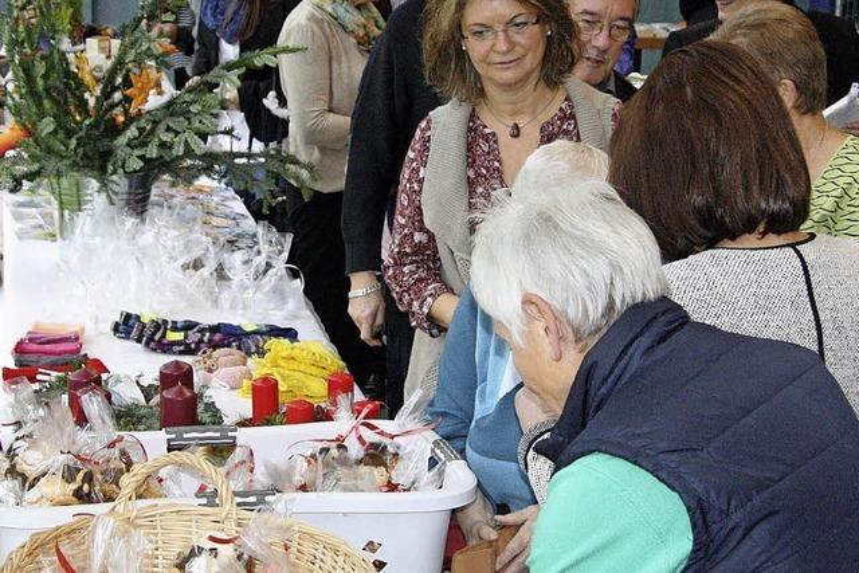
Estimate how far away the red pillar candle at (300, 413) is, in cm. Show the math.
Edges: (284, 411), (315, 411)
True size ≈ 5.6 cm
Apparent size = 315 − 284 = 31 px
Focal length ≈ 1330 px
Depth = focal length × true size / apparent size = 1330 × 5.6 / 31 = 240.3 cm
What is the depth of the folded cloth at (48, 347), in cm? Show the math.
Edges: (14, 347), (82, 349)
True size ≈ 14.8 cm
Apparent size = √((82 − 14)² + (349 − 347)²) = 68 px
Depth = focal length × true size / apparent size = 1330 × 14.8 / 68 = 289.5 cm
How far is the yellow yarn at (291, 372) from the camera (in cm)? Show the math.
Edges: (250, 368), (347, 372)
True size ≈ 19.8 cm
Apparent size = √((347 − 250)² + (372 − 368)²) = 97 px
Depth = focal length × true size / apparent size = 1330 × 19.8 / 97 = 271.5 cm
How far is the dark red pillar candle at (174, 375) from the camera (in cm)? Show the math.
Edges: (158, 375), (193, 375)
True size ≈ 6.2 cm
Apparent size = 193 − 158 = 35 px
Depth = focal length × true size / apparent size = 1330 × 6.2 / 35 = 235.6 cm
